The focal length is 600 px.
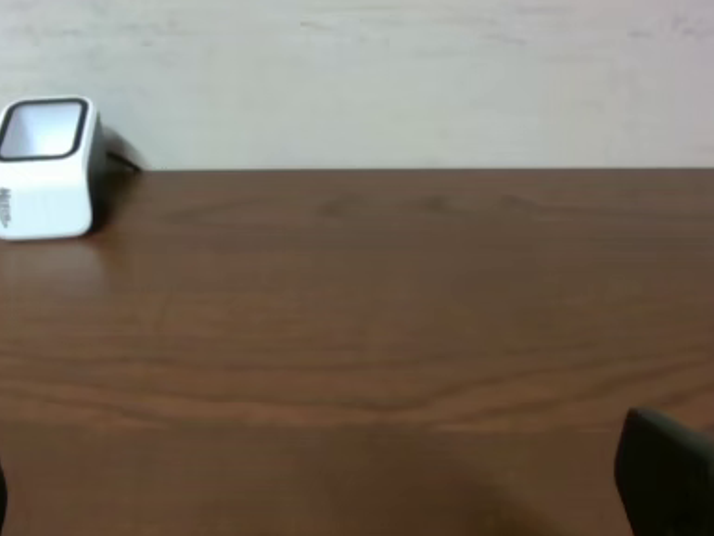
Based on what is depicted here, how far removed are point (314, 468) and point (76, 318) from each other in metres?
0.201

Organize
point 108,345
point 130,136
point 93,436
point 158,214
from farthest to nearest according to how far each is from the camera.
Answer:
point 130,136
point 158,214
point 108,345
point 93,436

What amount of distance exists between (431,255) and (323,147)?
0.186 metres

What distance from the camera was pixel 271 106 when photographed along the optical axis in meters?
0.565

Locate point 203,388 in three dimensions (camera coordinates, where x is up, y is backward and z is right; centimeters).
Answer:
(-6.9, -33.7, -8.8)

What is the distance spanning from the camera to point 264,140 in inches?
22.93

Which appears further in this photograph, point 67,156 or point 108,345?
point 67,156

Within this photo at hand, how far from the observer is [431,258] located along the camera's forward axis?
0.465m

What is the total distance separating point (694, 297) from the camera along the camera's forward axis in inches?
17.02

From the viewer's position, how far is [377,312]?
1.329 ft

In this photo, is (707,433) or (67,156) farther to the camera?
(67,156)

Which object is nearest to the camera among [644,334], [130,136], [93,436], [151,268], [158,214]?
[93,436]

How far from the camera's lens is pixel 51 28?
515mm

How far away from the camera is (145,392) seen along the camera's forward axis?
1.096ft

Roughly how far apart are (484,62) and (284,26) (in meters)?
0.183

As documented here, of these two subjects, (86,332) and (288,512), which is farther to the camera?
(86,332)

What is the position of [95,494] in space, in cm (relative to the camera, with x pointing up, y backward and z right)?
(-10.8, -27.6, -12.5)

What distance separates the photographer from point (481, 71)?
0.558 metres

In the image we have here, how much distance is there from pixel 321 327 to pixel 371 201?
187 millimetres

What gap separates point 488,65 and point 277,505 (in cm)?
43.2

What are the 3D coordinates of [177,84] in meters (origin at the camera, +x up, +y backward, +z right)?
(0.173, -0.548, -0.169)

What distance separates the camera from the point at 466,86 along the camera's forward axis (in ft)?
1.852

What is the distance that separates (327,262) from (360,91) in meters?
0.194
